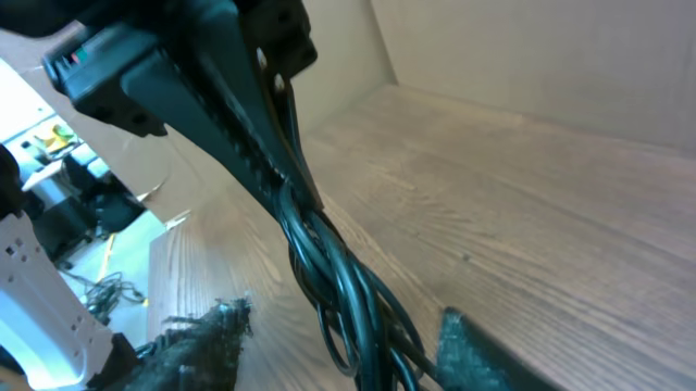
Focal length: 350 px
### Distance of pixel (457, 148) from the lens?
Pixel (457, 148) lies at roughly 67.3 centimetres from the camera.

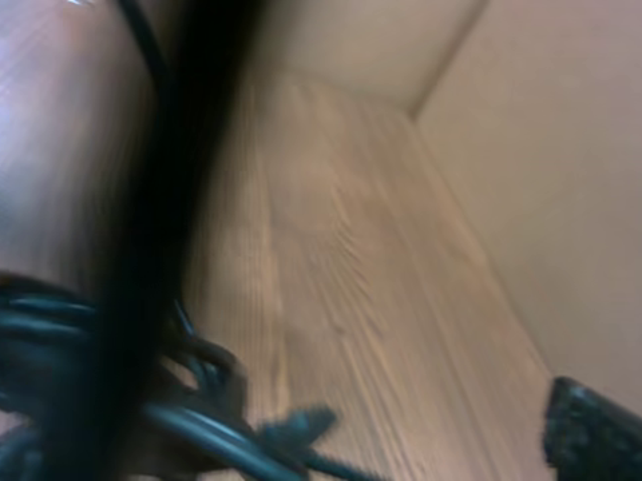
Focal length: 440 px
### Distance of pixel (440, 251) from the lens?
Pixel (440, 251) lies at roughly 66.9 centimetres from the camera.

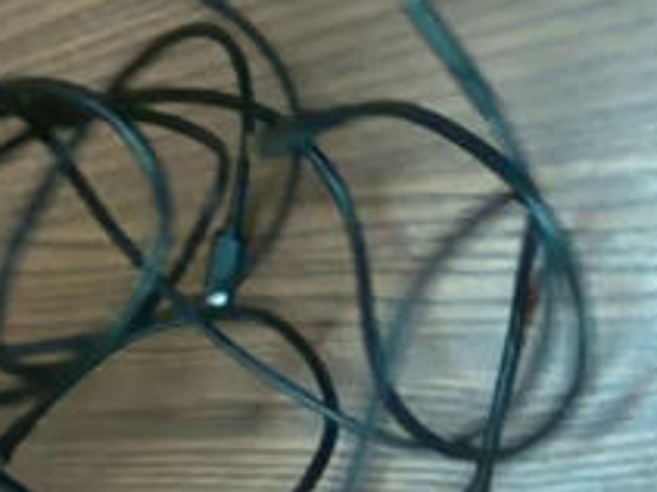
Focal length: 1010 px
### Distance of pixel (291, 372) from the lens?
Pixel (291, 372) lies at roughly 36.0 centimetres from the camera.

